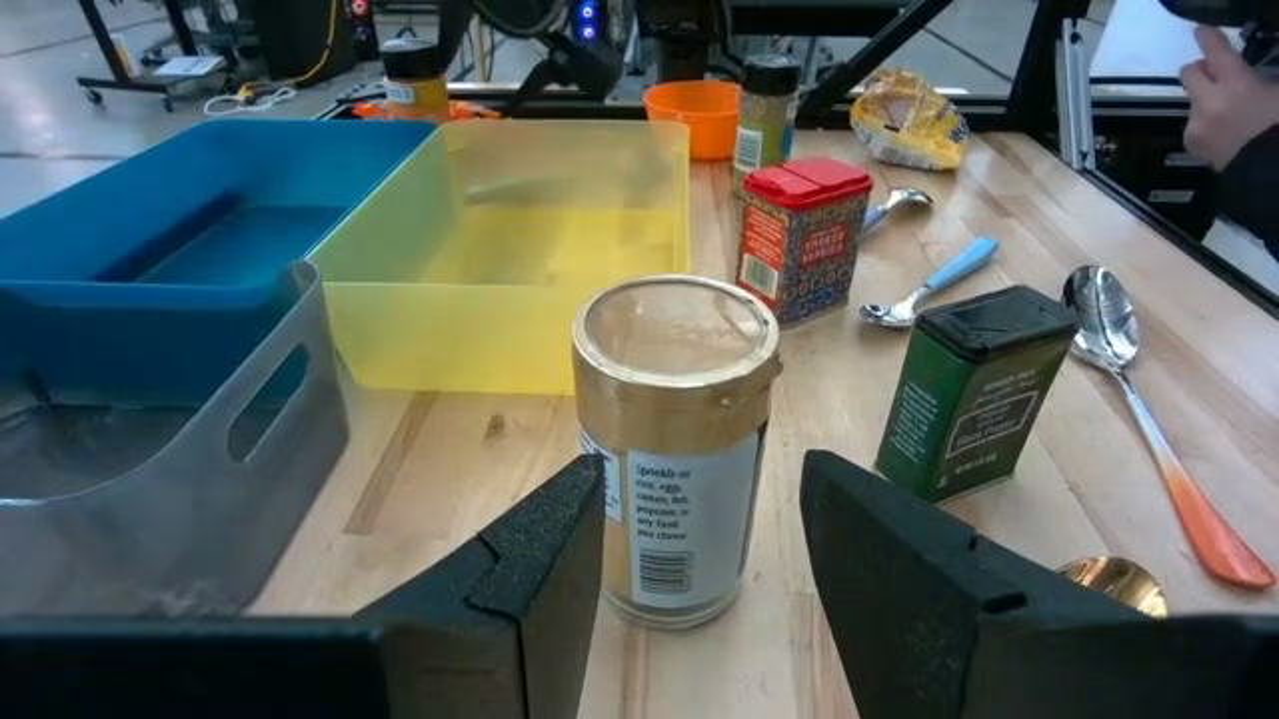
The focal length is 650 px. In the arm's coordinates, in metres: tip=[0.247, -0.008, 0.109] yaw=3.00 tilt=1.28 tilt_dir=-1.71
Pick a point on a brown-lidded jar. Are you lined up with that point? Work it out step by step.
Brown-lidded jar: pixel (674, 450)
Where the gripper would land, going straight down: below the picture
Error right in the picture: about -0.003 m
Error up in the picture: about 0.050 m
Picture right, in the arm's axes = (cos(yaw), sin(yaw)) = (cos(3.00), sin(3.00)) = (-0.990, 0.141)
Picture up, in the arm's axes = (-sin(yaw), cos(yaw)) = (-0.141, -0.990)
Move = error right * picture right + error up * picture up = -0.003 * (-0.990, 0.141) + 0.050 * (-0.141, -0.990) = (-0.004, -0.050) m
Goal = tip + move = (0.247, -0.008) + (-0.004, -0.050) = (0.243, -0.058) m
Distance to move = sqrt((-0.004)^2 + (-0.050)^2) = 0.050 m
Lined up (within 0.02 m)? 0.050 >= 0.02, so no
